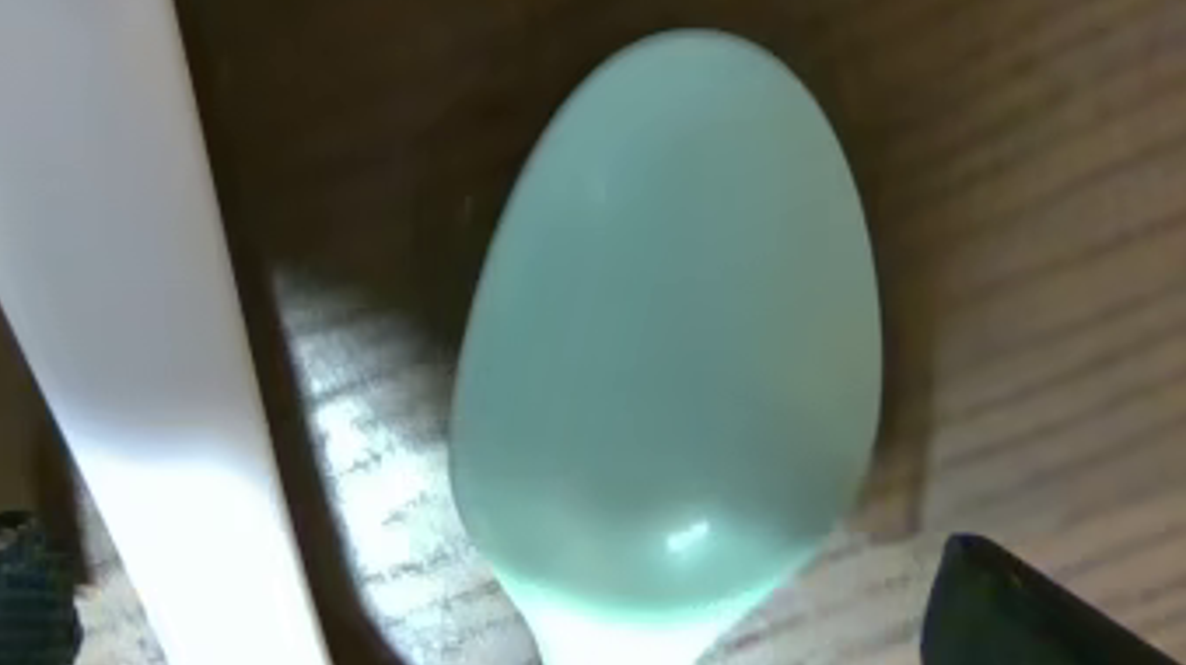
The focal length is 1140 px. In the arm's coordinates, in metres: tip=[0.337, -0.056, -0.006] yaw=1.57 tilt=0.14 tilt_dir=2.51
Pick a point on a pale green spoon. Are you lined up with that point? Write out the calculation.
Pale green spoon: at (669, 386)
Where the gripper would land: (474, 570)
Offset right in the image ≈ 0.015 m
Offset up in the image ≈ 0.023 m
Image right, in the arm's axes = (cos(yaw), sin(yaw)) = (cos(1.57), sin(1.57)) = (0.001, 1.000)
Image up, in the arm's axes = (-sin(yaw), cos(yaw)) = (-1.000, 0.001)
Move = offset right × image right + offset up × image up = 0.015 × (0.001, 1.000) + 0.023 × (-1.000, 0.001) = (-0.023, 0.015) m
Goal = tip + move = (0.337, -0.056) + (-0.023, 0.015) = (0.314, -0.041) m
Length of the move = √((-0.023)² + 0.015²) = 0.027 m
Lined up (within 0.02 m)? 0.027 ≥ 0.02, so no
